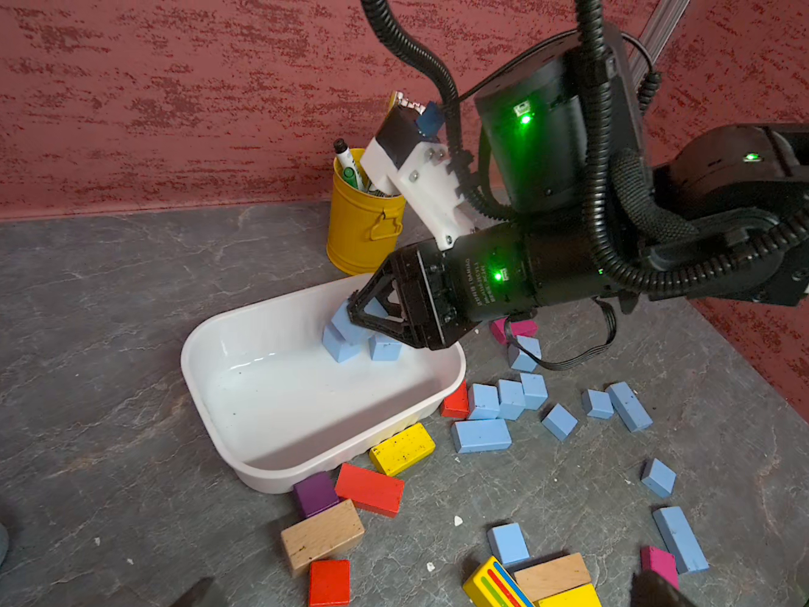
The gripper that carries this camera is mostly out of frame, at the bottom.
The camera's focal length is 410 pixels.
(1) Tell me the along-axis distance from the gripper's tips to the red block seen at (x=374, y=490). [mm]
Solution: Close to 221 mm.
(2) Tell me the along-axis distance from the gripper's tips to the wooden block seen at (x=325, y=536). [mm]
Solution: Close to 170 mm.
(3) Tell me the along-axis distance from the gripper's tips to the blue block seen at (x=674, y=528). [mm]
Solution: Close to 252 mm.
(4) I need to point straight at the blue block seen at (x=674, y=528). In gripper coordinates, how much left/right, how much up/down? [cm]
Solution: The alignment correction needed for the blue block seen at (x=674, y=528) in gripper coordinates is 26.2 cm to the right and 25.8 cm down.
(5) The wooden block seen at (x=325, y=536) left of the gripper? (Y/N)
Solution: Y
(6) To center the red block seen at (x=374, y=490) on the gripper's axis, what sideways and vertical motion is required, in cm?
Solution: To line the gripper up with the red block seen at (x=374, y=490) in its own frame, it should move 4.9 cm to the left and 17.8 cm down.
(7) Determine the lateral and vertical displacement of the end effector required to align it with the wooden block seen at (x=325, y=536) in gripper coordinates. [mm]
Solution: The gripper should go 81 mm to the left and 175 mm down.
